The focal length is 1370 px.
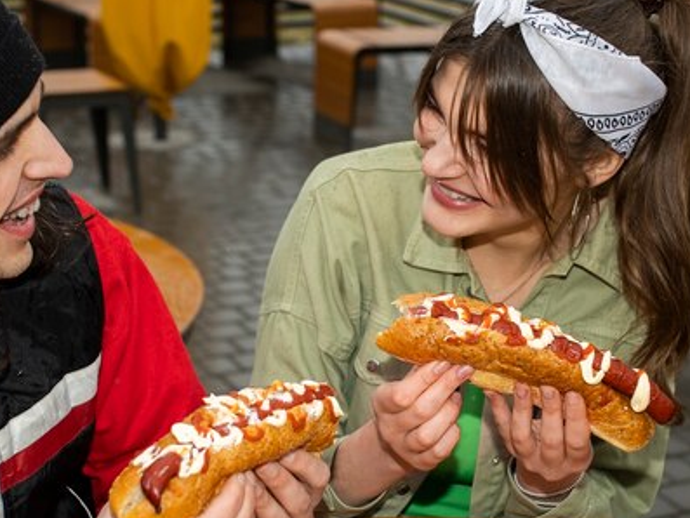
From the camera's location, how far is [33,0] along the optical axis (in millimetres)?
11354

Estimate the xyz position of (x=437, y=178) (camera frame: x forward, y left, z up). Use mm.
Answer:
(2528, -166, 146)

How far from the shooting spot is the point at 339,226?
2.77m

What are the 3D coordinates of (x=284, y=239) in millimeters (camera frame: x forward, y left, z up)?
(2787, 123, 40)

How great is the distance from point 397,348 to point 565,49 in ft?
1.99

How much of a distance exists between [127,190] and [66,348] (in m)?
6.69

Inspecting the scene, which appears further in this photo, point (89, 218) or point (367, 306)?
point (367, 306)

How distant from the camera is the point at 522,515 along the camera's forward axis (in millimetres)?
2559

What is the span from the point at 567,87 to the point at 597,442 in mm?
724

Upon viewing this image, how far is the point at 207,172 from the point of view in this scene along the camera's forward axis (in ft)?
30.2

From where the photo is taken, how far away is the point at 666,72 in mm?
2647

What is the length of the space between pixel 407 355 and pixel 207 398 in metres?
0.41

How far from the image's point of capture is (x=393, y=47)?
9603mm

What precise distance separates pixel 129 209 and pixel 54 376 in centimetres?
622

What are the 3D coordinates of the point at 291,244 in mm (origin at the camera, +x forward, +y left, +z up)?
(2768, 109, 30)

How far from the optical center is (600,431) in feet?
7.88

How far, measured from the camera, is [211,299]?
22.3 ft

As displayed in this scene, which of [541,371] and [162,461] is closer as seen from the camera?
[162,461]

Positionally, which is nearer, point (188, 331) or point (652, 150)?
point (652, 150)

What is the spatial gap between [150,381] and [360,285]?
0.57m

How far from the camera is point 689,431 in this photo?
18.5 ft

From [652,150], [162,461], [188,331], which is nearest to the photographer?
[162,461]

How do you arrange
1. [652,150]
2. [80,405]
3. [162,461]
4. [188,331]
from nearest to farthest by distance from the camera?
[162,461] → [80,405] → [652,150] → [188,331]
